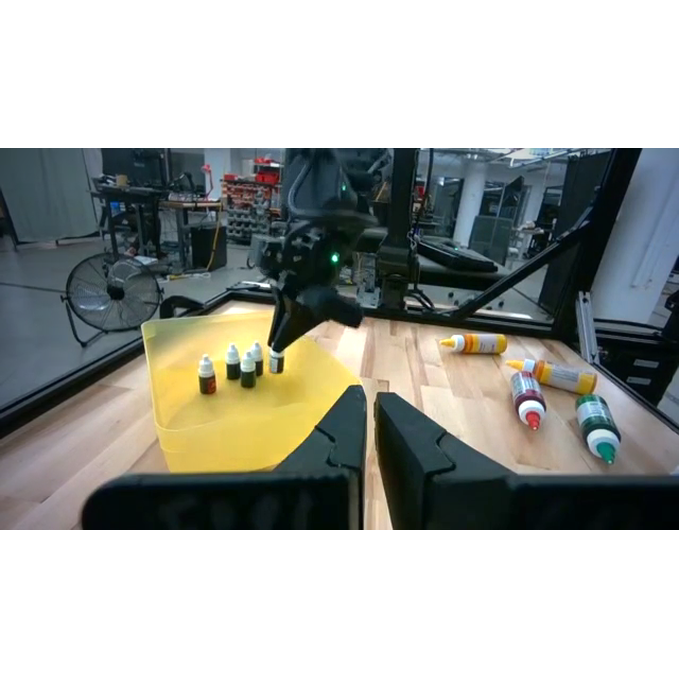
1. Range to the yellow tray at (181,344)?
20.4 in
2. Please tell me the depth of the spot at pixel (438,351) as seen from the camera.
28.1 in
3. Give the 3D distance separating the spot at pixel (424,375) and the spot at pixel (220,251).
165.3 in
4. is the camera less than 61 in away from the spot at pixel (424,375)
yes
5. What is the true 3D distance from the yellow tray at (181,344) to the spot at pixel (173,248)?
161.7 in
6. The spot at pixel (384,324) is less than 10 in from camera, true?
no
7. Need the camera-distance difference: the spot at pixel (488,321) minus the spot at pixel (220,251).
-132.9 in
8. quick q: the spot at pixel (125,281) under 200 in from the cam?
yes
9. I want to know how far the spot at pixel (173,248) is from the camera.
159.6 in
